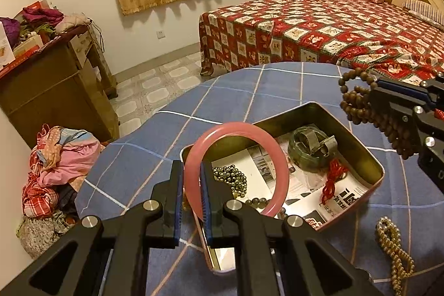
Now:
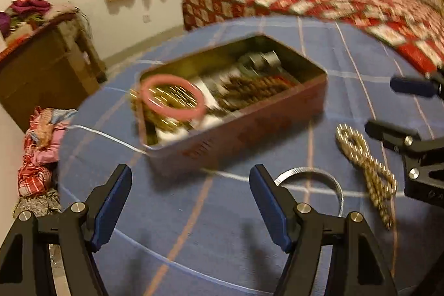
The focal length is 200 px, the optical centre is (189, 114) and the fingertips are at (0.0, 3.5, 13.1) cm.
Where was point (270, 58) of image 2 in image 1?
[329, 142]
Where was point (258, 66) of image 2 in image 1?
[313, 146]
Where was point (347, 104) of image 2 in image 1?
[388, 187]
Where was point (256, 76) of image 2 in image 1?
[309, 158]
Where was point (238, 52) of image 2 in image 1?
[287, 119]
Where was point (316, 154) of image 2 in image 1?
[358, 251]
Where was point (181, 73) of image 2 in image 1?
[226, 144]
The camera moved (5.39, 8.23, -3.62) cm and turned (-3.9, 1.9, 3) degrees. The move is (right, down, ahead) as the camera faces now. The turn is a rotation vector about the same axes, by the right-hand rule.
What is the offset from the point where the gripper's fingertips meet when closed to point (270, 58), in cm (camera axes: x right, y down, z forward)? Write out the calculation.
Match in image 1: (329, 142)
Lens distortion: too large to triangulate
Estimated depth ≈ 23.1 cm
Right of the camera ≈ 10.2 cm
Down from the camera ≈ -7.0 cm
From the fingertips = (right, down, depth) - fingertips = (10.2, -7.0, 23.1) - (0.0, 3.5, 13.1) = (10.2, -10.5, 10.0) cm
Is that point where the fingertips would close? no
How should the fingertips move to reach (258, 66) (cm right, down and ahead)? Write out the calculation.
Match in image 1: (313, 146)
Lens distortion: too large to triangulate
Estimated depth ≈ 25.4 cm
Right of the camera ≈ 9.3 cm
Down from the camera ≈ -6.5 cm
From the fingertips = (right, down, depth) - fingertips = (9.3, -6.5, 25.4) - (0.0, 3.5, 13.1) = (9.3, -10.0, 12.3) cm
Is that point where the fingertips would close? no
